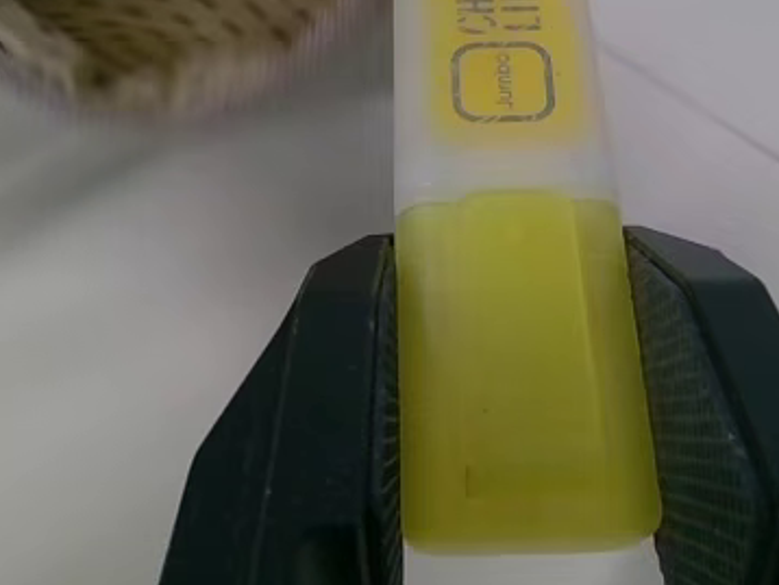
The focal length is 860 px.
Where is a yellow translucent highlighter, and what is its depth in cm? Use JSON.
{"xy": [525, 409], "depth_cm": 8.2}
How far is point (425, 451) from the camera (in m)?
0.081
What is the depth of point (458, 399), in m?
0.083
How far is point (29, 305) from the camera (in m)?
0.188
